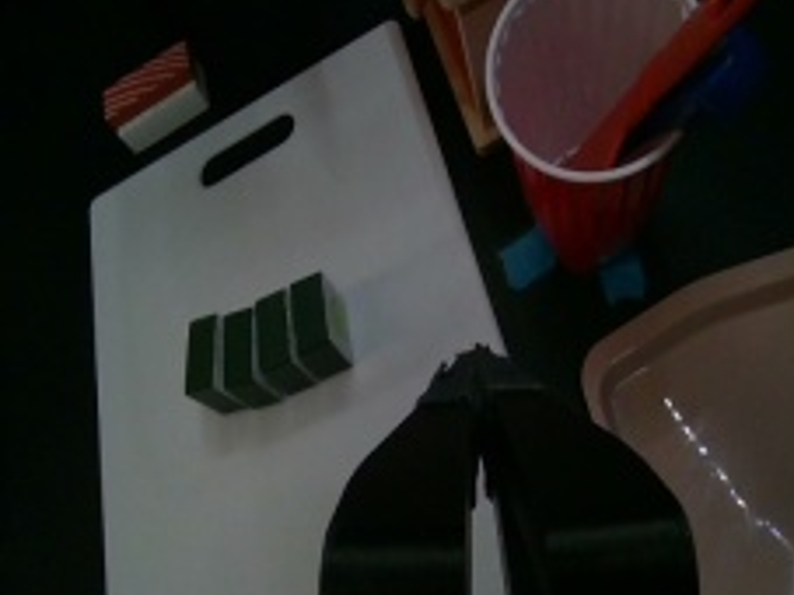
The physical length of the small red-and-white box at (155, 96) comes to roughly 8.0 cm.
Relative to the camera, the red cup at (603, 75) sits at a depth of 31.7 cm.
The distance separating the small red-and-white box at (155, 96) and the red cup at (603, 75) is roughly 35.0 cm.
